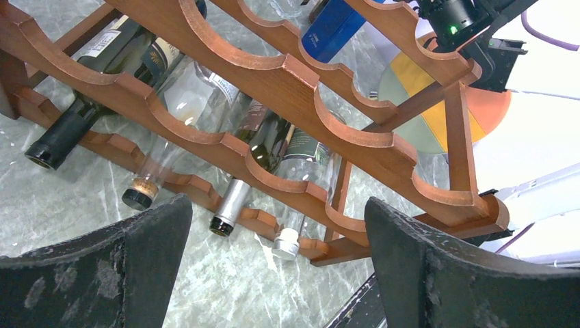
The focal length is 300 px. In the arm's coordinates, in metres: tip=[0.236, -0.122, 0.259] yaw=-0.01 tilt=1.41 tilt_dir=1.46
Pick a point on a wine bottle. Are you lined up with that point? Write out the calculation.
Wine bottle: pixel (265, 131)
Spot straight below the gripper: (171, 269)
Offset right in the image: about 0.071 m
Offset up in the image: about 0.172 m
Image right, in the arm's axes = (cos(yaw), sin(yaw)) = (cos(-0.01), sin(-0.01)) = (1.000, -0.010)
Image up, in the arm's axes = (-sin(yaw), cos(yaw)) = (0.010, 1.000)
Move = offset right * image right + offset up * image up = 0.071 * (1.000, -0.010) + 0.172 * (0.010, 1.000) = (0.073, 0.171) m
Goal = tip + move = (0.236, -0.122) + (0.073, 0.171) = (0.309, 0.049) m
Distance to move = sqrt(0.073^2 + 0.171^2) = 0.186 m
Lined up (within 0.02 m)? 0.186 >= 0.02, so no
